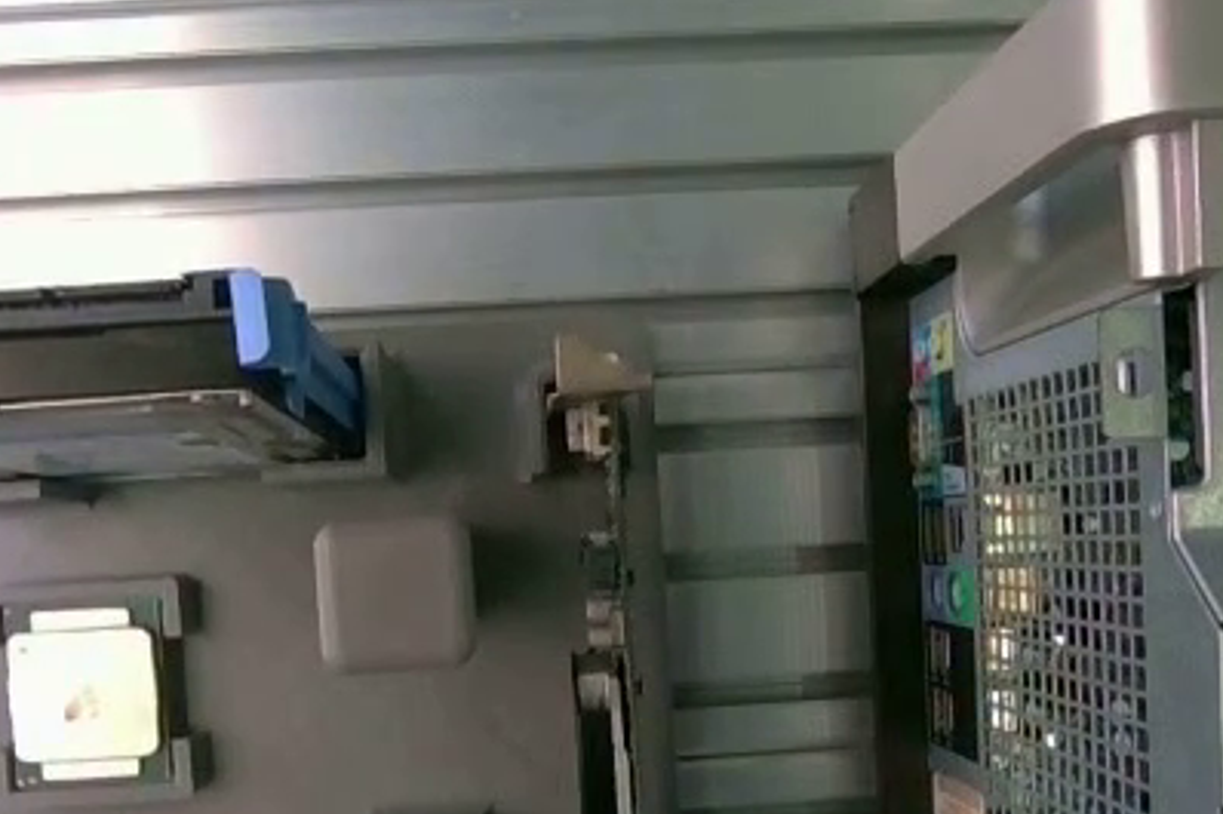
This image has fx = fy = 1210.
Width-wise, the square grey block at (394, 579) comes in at 3 cm.
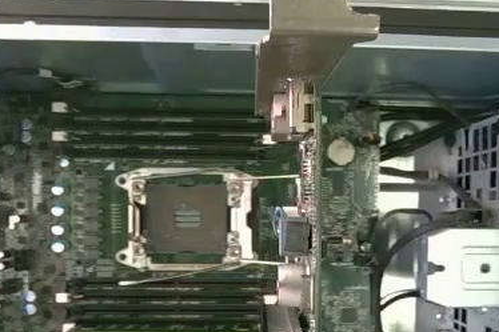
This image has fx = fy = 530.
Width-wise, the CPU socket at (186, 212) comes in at 9 cm.
